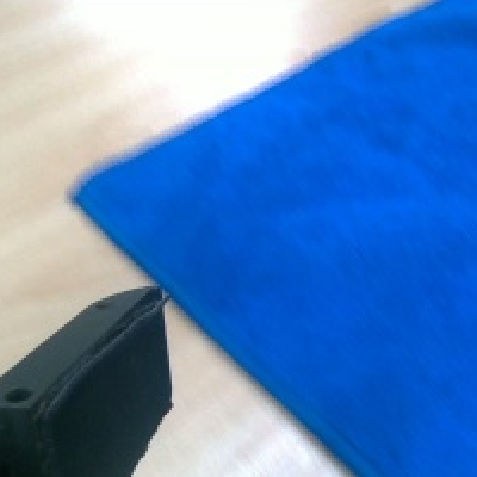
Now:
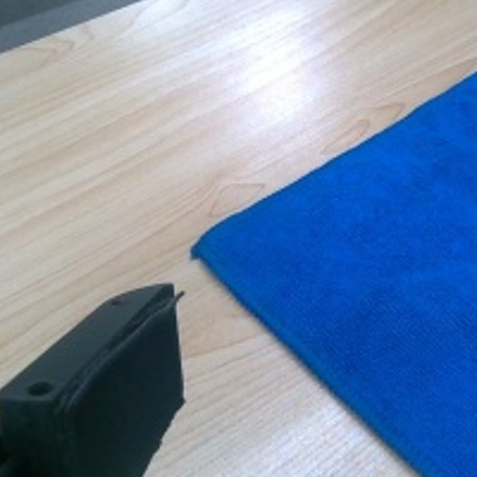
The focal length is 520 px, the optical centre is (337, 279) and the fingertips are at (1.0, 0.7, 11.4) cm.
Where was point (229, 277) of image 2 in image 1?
[107, 223]
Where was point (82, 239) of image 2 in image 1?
out of view
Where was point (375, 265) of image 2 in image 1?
[259, 207]
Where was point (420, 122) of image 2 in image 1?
[321, 71]
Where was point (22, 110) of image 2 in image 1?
out of view
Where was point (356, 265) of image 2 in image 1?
[240, 207]
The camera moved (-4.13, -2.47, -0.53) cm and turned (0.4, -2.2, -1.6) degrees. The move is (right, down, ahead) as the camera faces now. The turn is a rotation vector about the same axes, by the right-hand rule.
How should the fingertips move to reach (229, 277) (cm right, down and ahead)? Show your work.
Match in image 1: (107, 223)
Lens distortion: small
Corrected for the turn = (107, 223) rotated by (-0.4, 2.2, 1.6) degrees = (132, 222)
Disparity in x = 132 - 229 = -97 px
Pixels from centre = 132 - 337 = -205 px
Depth = (focal length * move right - pixels from centre * move ahead) / disparity = (520 * (-4.13) - (-205) * (-0.53)) / (-97) = (-2147.6 - 108.65) / (-97) = -2256.25 / (-97) = 23.3 cm
Right of the camera = (x - centre x) * depth / focal length = (229 - 337) * 23.3 / 520 = -4.8 cm
Down from the camera = (y - centre y) * depth / focal length = (277 - 279) * 23.3 / 520 = -0.1 cm
From the fingertips = (right, down, depth) - fingertips = (-4.8, -0.1, 23.3) - (1.0, 0.7, 11.4) = (-5.8, -0.8, 11.9) cm
Between the fingers? no
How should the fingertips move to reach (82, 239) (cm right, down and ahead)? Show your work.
Match in image 1: out of view, so can't triangulate
Estimated depth ≈ 23.7 cm
Right of the camera = (x - centre x) * depth / focal length = (82 - 337) * 23.7 / 520 = -11.6 cm
Down from the camera = (y - centre y) * depth / focal length = (239 - 279) * 23.7 / 520 = -1.8 cm
From the fingertips = (right, down, depth) - fingertips = (-11.6, -1.8, 23.7) - (1.0, 0.7, 11.4) = (-12.6, -2.5, 12.3) cm
Between the fingers? no
